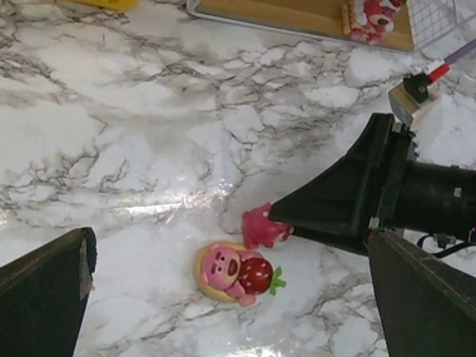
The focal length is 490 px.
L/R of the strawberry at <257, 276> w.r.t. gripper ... right
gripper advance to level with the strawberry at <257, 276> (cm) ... 11.9
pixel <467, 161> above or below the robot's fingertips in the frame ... above
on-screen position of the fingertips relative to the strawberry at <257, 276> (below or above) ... above
